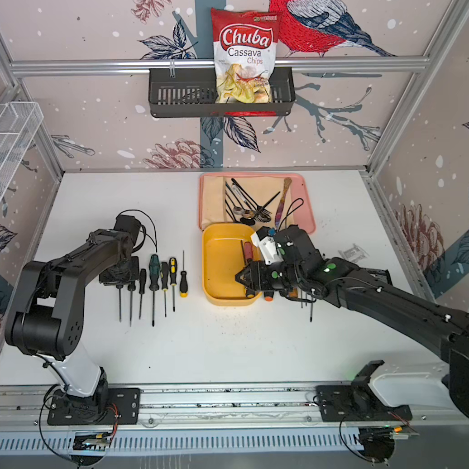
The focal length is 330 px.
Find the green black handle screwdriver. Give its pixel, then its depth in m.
(154, 287), 0.918 m
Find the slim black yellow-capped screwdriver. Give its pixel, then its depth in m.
(184, 294), 0.906 m
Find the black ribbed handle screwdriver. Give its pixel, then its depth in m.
(141, 290), 0.924 m
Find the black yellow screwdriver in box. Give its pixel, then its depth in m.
(165, 285), 0.929 m
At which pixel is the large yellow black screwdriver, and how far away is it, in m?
(174, 279), 0.943 m
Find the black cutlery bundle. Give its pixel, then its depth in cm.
(243, 210), 109.8 cm
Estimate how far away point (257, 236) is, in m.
0.790
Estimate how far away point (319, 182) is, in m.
1.198
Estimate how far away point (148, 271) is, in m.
0.958
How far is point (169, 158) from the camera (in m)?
1.246
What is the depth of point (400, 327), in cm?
50.0
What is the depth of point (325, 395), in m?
0.754
